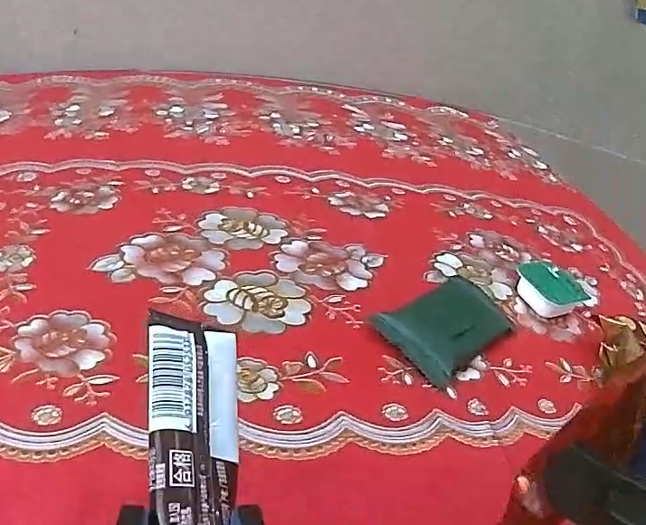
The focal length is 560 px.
From point (85, 52), how far is the long dark brown snack bar seen at (193, 475), in cm? 65.0
From the camera's viewpoint, is point (546, 479) closer in than point (335, 508)? (yes/no) Yes
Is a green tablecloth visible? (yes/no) No
